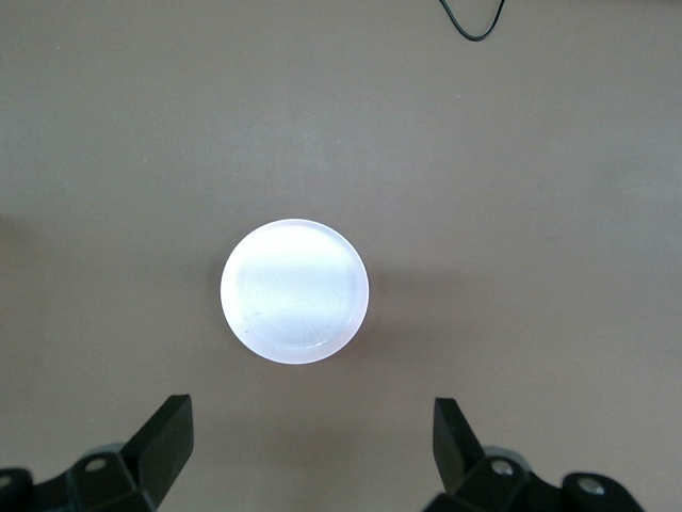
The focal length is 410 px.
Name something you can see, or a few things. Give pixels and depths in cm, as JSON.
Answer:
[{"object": "pink plate", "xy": [295, 290], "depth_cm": 53.1}]

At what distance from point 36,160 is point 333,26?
1.306ft

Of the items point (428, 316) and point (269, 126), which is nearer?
point (269, 126)

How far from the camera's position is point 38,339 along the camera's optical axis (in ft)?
1.736

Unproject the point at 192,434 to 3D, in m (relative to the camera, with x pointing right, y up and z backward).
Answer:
(-0.057, -0.067, -0.156)

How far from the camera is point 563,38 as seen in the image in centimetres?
50.7

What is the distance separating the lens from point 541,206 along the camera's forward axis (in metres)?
0.532

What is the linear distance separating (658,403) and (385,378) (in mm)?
387

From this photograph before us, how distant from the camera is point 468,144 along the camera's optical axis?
51.9 centimetres

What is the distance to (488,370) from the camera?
55.7cm

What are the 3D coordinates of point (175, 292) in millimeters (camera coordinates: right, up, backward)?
(-216, -45, -529)

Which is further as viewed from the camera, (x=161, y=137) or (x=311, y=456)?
(x=311, y=456)

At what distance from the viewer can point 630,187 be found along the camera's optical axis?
20.99 inches

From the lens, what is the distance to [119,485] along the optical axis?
0.100 meters

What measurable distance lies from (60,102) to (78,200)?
11.7cm

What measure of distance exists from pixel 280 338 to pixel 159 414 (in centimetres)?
40.8

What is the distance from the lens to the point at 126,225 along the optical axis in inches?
20.30

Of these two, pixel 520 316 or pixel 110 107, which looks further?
pixel 520 316
